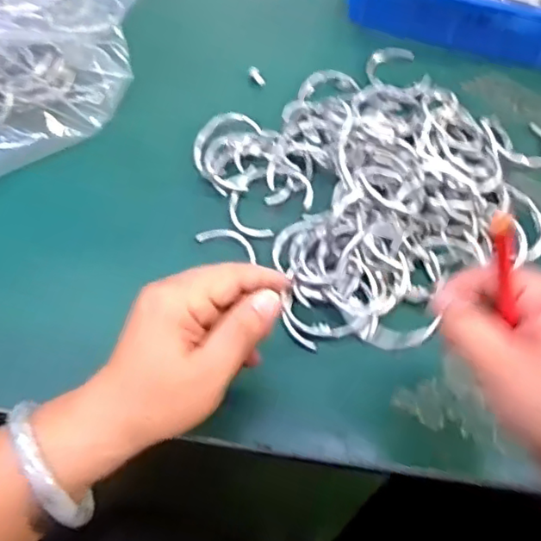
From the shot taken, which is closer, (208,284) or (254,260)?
(208,284)

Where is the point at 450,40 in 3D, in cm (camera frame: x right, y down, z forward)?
(18.1, -22.9, 53.5)

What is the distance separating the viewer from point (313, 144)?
1.630 feet

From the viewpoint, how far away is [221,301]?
0.329 meters

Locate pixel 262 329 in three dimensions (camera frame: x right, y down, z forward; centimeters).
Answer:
(-0.3, 2.9, 32.8)

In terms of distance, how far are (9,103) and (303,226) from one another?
10.54 inches

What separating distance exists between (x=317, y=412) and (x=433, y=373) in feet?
0.277

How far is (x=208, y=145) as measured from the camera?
0.492 metres

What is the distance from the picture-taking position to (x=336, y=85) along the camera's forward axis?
1.748ft

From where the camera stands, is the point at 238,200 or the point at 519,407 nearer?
the point at 519,407

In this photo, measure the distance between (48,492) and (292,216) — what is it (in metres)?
0.253

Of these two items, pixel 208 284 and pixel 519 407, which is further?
pixel 208 284

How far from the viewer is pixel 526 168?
493 millimetres

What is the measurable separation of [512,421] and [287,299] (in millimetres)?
188

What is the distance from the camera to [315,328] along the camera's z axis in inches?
16.79

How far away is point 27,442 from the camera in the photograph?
0.315 meters

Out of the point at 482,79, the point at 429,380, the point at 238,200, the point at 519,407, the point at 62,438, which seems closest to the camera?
the point at 519,407

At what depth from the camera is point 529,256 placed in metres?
0.453

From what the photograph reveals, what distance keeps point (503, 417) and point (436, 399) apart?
0.131m

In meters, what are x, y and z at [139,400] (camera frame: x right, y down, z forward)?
(-0.063, 0.060, 0.310)

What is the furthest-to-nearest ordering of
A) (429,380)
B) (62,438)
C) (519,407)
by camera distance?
(429,380), (62,438), (519,407)

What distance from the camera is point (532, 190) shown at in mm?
487

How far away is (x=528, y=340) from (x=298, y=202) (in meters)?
0.244
